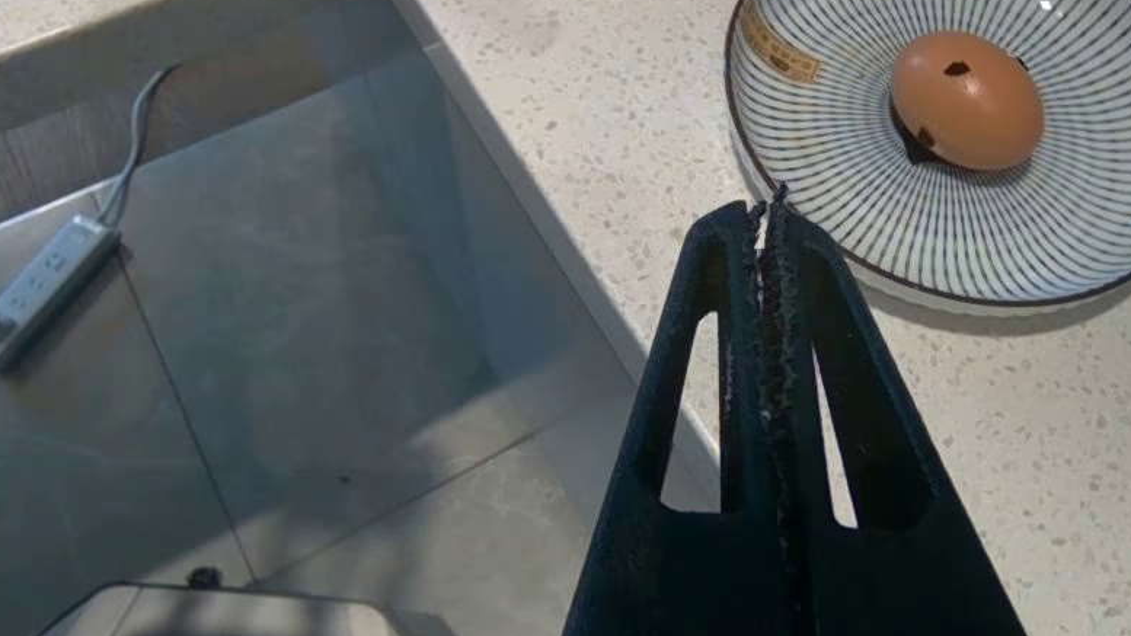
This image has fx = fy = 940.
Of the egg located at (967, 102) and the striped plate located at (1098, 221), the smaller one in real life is the egg.
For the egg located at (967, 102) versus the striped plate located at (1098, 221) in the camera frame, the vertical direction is up.
